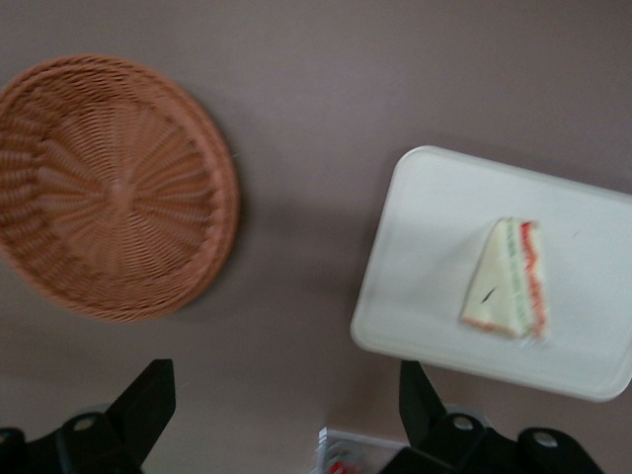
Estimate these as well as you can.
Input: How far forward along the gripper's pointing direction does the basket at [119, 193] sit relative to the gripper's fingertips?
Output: 31.3 centimetres.
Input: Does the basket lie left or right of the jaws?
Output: Left.
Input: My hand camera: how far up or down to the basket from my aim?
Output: 6.1 centimetres up.
